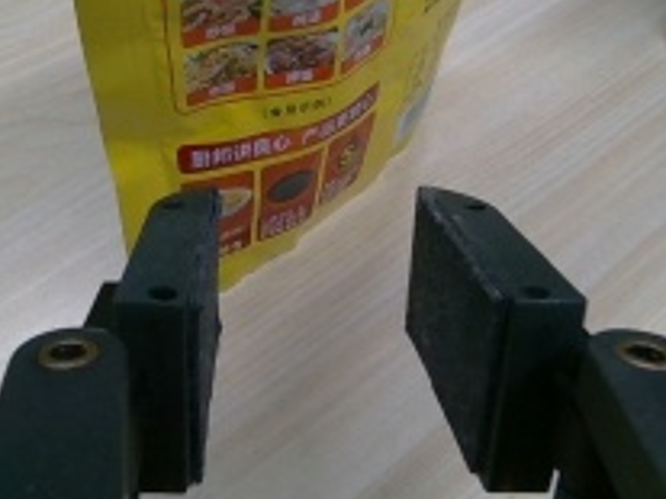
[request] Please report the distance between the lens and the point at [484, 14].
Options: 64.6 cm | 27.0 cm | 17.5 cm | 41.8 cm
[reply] 27.0 cm
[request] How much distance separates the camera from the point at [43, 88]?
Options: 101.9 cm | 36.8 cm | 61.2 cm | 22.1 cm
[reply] 22.1 cm
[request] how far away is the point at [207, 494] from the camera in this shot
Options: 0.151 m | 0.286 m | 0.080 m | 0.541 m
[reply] 0.151 m
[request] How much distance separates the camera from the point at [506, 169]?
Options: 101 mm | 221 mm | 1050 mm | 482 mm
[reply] 221 mm
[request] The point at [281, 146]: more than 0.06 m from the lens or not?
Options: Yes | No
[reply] Yes
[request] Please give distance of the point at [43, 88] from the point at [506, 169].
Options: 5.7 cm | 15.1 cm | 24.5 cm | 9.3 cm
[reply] 15.1 cm
